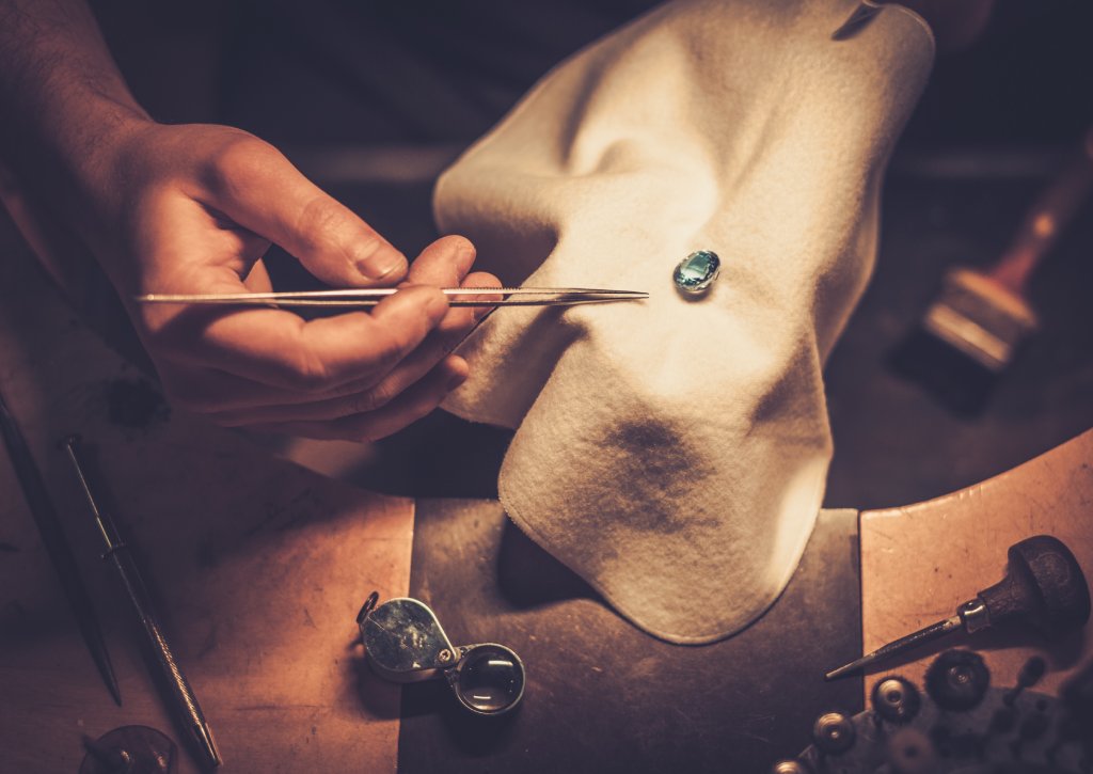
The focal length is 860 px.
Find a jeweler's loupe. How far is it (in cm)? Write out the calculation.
Position in the image: (436, 654)
Endpoints: (357, 616), (522, 696)
Apparent size = √((522 - 357)² + (696 - 616)²) = 183 px
Physical size ≈ 6.1 cm
Distance = focal length · physical size / apparent size = 860 · 6.1 / 183 = 28.7 cm
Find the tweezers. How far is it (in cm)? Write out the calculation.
Position in the image: (384, 291)
Endpoints: (140, 301), (647, 297)
Apparent size = √((647 - 140)² + (301 - 297)²) = 507 px
Physical size ≈ 16.6 cm
Distance = focal length · physical size / apparent size = 860 · 16.6 / 507 = 28.2 cm
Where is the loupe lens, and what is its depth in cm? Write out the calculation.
Position in the image: (490, 679)
Endpoints: (471, 709), (507, 648)
Apparent size = √((507 - 471)² + (709 - 648)²) = 71 px
Physical size ≈ 2.3 cm
Distance = focal length · physical size / apparent size = 860 · 2.3 / 71 = 27.9 cm
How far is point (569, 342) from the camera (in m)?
0.296
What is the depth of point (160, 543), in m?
0.308
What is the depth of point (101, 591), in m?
0.302
